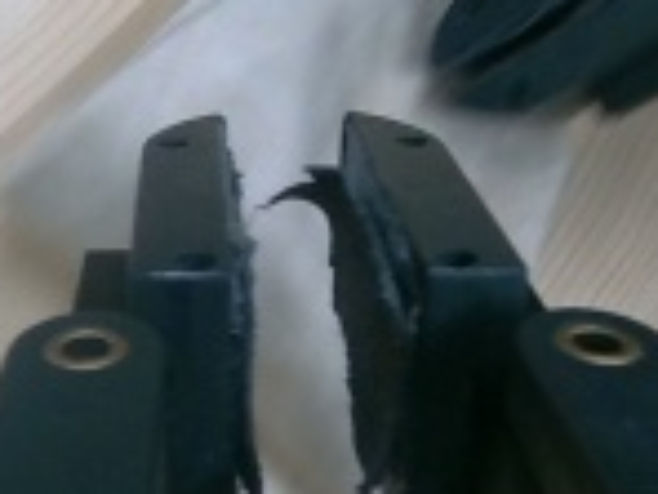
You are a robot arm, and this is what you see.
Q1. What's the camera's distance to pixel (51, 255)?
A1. 6.3 inches

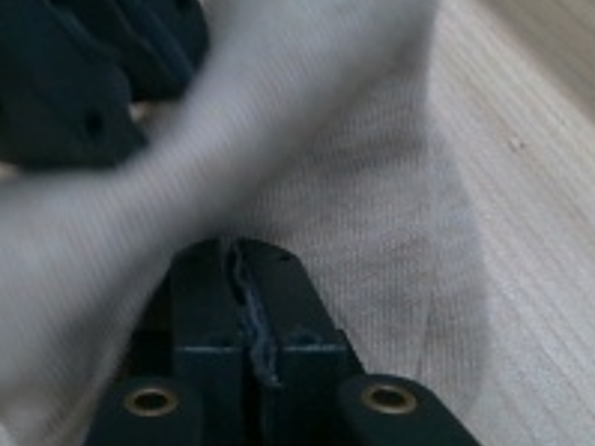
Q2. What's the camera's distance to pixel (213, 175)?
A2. 2.9 inches

